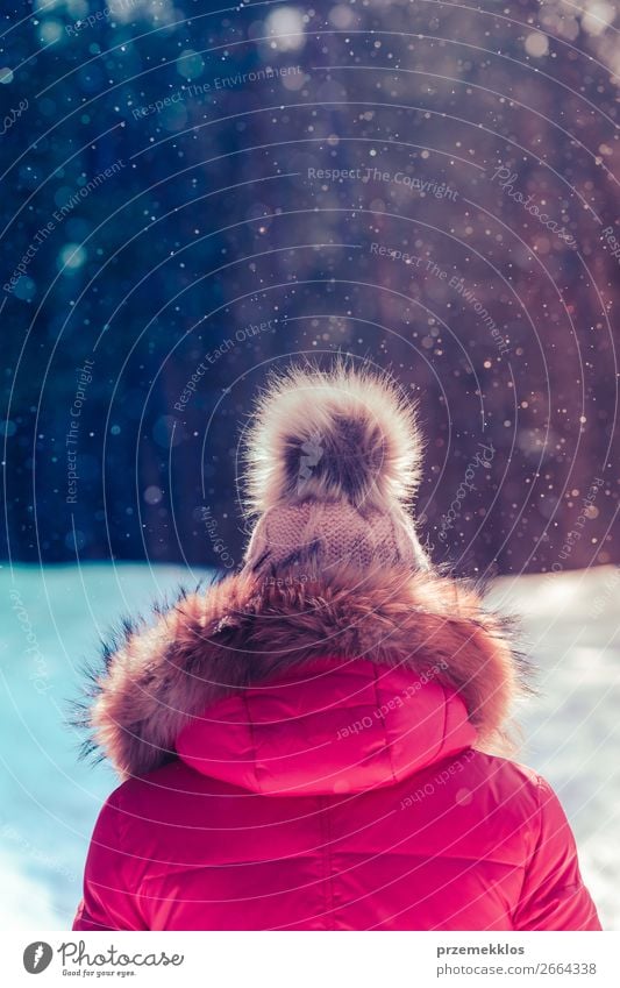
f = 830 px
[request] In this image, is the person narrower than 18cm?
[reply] No
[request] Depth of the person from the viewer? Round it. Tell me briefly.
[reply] Looking through the camera, the person is about 60cm away.
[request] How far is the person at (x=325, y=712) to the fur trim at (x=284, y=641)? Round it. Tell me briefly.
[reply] Measured in 3D, the distance from the person at (x=325, y=712) to the fur trim at (x=284, y=641) is 6cm.
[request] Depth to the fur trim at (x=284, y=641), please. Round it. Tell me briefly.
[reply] The range from the camera to the fur trim at (x=284, y=641) is 63cm.
